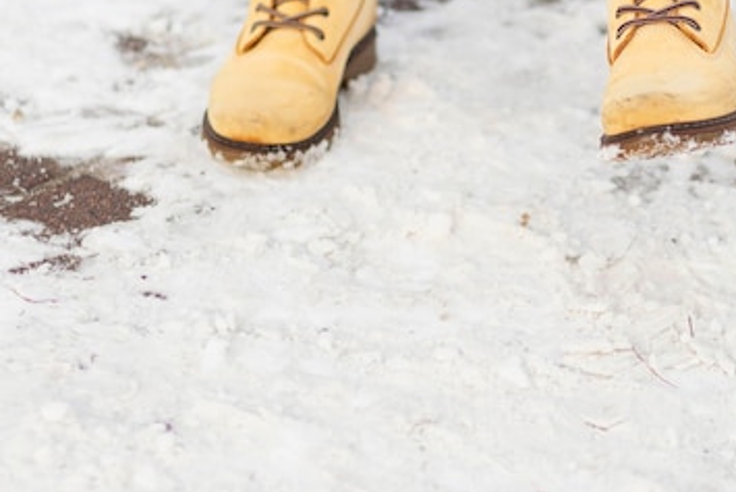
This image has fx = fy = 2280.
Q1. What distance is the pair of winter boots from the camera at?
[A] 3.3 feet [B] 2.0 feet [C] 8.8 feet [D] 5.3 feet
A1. D

